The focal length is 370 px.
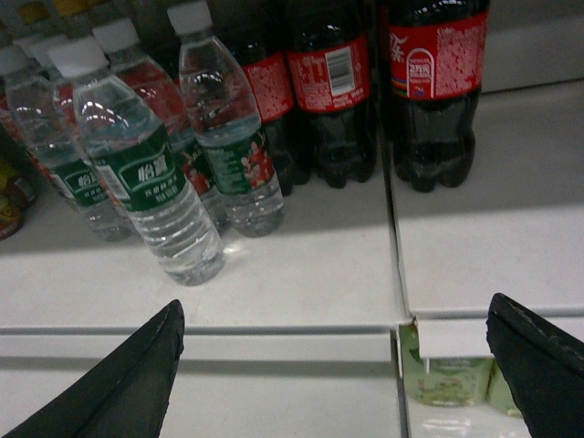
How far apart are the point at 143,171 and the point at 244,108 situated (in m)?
0.101

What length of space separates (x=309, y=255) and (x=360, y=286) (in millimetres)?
64

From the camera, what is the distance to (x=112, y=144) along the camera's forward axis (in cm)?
25.8

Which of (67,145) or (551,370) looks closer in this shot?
(551,370)

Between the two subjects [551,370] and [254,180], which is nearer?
[551,370]

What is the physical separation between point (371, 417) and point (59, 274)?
42.5 cm

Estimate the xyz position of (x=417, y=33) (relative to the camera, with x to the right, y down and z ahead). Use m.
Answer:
(0.094, -0.154, 0.285)

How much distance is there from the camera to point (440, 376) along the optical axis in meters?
0.404

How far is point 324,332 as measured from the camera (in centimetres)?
30.4

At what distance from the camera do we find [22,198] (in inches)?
21.75

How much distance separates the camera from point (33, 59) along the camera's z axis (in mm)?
346

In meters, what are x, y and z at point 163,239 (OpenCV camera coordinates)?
(-0.116, 0.010, 0.316)

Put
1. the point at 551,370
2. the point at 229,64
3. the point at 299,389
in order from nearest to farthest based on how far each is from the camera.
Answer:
the point at 551,370
the point at 229,64
the point at 299,389

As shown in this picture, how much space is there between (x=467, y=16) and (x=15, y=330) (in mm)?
515

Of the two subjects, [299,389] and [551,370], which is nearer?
[551,370]

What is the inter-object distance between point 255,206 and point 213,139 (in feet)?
0.266

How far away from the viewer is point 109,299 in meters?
0.376

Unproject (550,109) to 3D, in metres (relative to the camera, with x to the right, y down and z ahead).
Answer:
(0.310, -0.145, 0.442)

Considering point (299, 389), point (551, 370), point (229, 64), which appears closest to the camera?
point (551, 370)

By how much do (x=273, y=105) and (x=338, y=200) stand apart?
0.416 ft

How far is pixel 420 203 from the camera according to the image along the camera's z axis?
1.212 ft

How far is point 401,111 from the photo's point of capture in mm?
341

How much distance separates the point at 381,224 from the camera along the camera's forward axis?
1.223 feet
